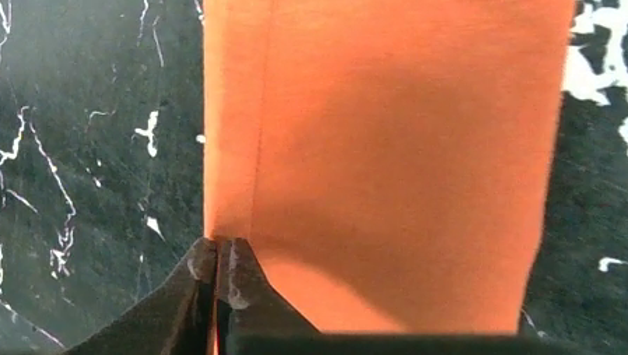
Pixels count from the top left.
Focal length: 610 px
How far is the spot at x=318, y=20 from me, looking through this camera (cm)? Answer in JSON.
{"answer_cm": 13.8}
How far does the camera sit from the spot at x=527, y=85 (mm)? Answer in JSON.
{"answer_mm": 129}
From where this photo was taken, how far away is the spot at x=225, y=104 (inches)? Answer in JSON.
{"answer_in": 6.0}
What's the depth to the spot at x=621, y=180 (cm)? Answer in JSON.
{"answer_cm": 13.1}
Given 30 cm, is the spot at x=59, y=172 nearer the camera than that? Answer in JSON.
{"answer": true}
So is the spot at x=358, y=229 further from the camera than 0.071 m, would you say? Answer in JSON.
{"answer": true}
